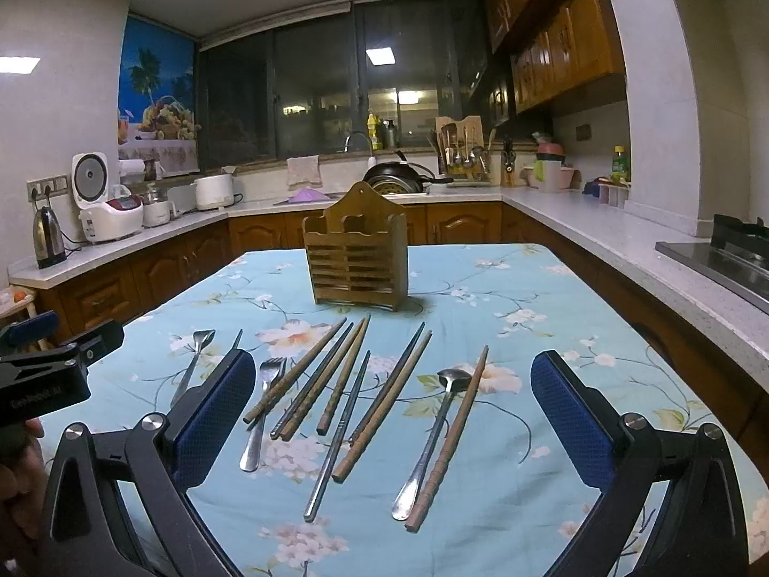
If arms enter from the left and right edges of the photo and the nearer arm always does the grasp, should the right arm take the rice cooker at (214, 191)?
(a) yes
(b) no
=> b
Suppose the photo fades out column by column, beginning on the right. Is the rice cooker gone before the middle of the picture?
(a) no
(b) yes
=> a
